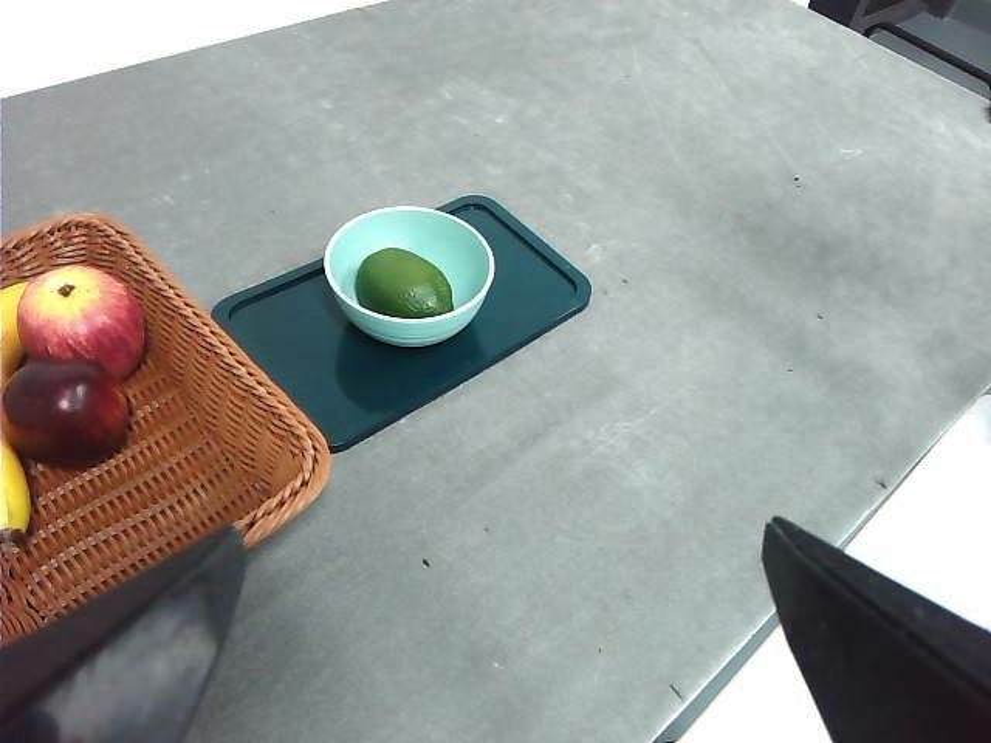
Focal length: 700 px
pointing line of jaws within 4 cm of the round teal ceramic bowl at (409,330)
(A) No
(B) Yes
=> (A) No
In this wrist-cam shot, is the woven brown wicker basket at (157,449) on the left or the right side of the fingers?
(A) right
(B) left
=> (B) left
What is the projected distance from the fingertips to the woven brown wicker basket along the approach direction?
(A) 13.8 cm
(B) 29.0 cm
(C) 6.6 cm
=> (B) 29.0 cm
